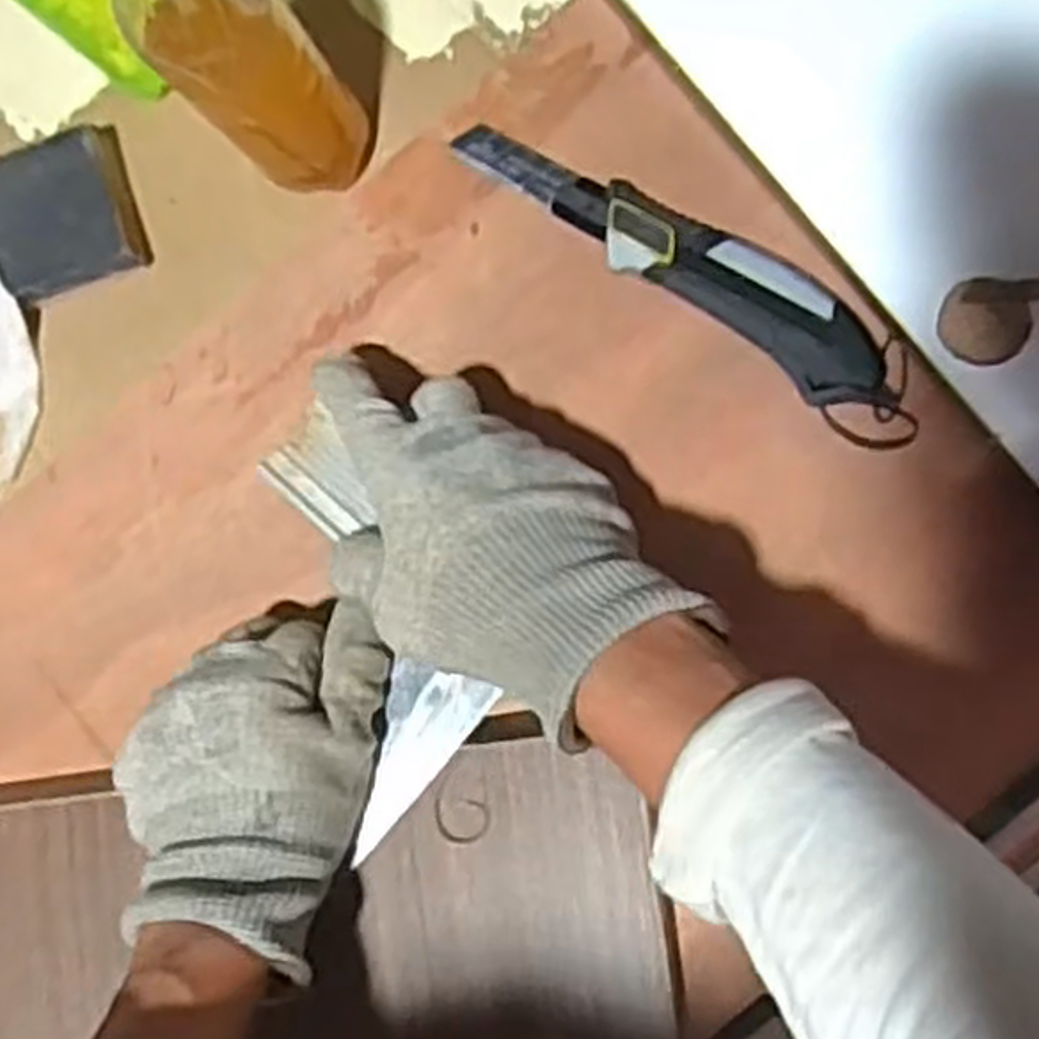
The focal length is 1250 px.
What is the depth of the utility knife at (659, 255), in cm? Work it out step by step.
Edge pixels: (482, 126), (888, 412)
Real span across the line of sight: about 20.5 cm
Apparent span = sqrt((888 - 482)^2 + (412 - 126)^2) = 497 px
Distance = focal length * real span / apparent span = 1250 * 20.5 / 497 = 51.6 cm
